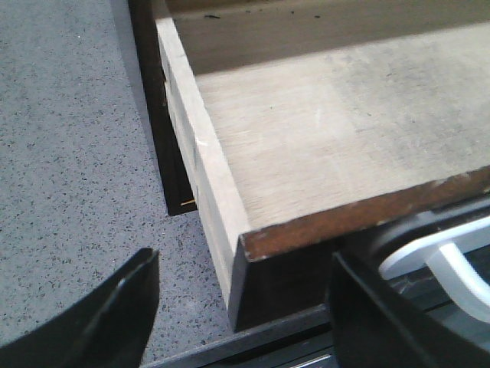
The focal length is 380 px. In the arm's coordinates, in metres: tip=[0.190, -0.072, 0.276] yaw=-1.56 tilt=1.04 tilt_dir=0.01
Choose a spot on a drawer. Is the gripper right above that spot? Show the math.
Drawer: at (321, 146)
Spot straight below the gripper: (244, 276)
Error right in the image ≈ 0.050 m
Error up in the image ≈ 0.110 m
Image right, in the arm's axes = (cos(yaw), sin(yaw)) = (cos(-1.56), sin(-1.56)) = (0.011, -1.000)
Image up, in the arm's axes = (-sin(yaw), cos(yaw)) = (1.000, 0.011)
Move = error right * image right + error up * image up = 0.050 * (0.011, -1.000) + 0.110 * (1.000, 0.011) = (0.111, -0.049) m
Goal = tip + move = (0.190, -0.072) + (0.111, -0.049) = (0.301, -0.121) m
Length of the move = sqrt(0.111^2 + (-0.049)^2) = 0.121 m
Lined up (within 0.02 m)? 0.121 >= 0.02, so no
